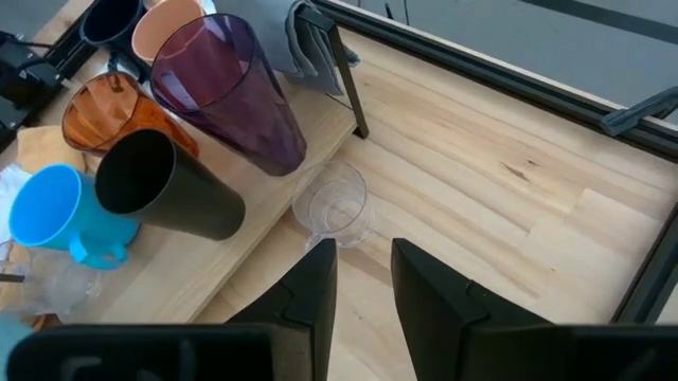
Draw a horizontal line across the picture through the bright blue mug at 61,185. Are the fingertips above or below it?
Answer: In the picture, the fingertips are below the bright blue mug at 61,185.
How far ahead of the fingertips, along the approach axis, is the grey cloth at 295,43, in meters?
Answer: I'd say 0.229 m.
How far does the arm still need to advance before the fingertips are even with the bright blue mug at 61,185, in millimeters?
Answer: 249 mm or so.
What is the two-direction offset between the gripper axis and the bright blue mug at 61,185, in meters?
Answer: You'd move 0.308 m left and 0.065 m down.
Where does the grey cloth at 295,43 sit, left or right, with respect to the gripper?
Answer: For the grey cloth at 295,43, it's left.
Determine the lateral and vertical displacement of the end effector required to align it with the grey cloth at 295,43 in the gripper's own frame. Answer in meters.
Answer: It's 0.047 m left and 0.073 m up in the gripper's frame.
